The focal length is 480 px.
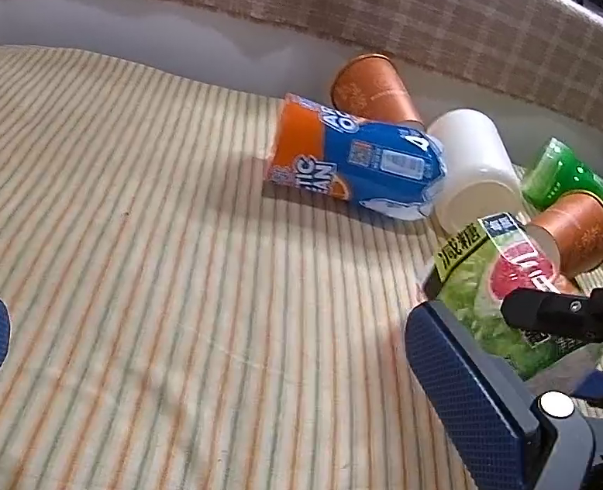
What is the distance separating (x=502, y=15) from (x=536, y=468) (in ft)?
1.647

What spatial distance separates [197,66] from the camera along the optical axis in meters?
0.466

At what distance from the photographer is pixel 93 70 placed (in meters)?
0.393

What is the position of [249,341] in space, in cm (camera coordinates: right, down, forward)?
(-2.6, 5.1, 24.7)

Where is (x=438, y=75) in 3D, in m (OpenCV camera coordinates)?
(0.158, -0.179, 0.491)

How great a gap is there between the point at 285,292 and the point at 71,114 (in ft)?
0.719

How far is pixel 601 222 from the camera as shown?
0.347m

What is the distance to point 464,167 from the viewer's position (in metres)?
0.341

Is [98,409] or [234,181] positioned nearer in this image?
[98,409]

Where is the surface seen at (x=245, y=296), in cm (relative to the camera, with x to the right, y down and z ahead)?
(-3.1, 2.9, 26.8)

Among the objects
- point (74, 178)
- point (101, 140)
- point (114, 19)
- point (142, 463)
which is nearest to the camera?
point (142, 463)

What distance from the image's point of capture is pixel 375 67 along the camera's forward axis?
0.416 meters

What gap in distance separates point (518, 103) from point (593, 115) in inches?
5.17

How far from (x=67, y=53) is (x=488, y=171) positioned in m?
0.394

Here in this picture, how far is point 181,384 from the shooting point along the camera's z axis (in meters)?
0.215

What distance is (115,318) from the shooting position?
22.6cm

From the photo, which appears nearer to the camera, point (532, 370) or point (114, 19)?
point (532, 370)

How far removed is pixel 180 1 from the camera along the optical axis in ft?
1.372

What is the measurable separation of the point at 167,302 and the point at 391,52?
364 mm

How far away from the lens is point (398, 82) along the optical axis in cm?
41.5

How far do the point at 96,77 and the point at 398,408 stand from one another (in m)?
0.366

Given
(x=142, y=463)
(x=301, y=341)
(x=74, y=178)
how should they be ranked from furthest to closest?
1. (x=74, y=178)
2. (x=301, y=341)
3. (x=142, y=463)

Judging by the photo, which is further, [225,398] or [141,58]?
[141,58]
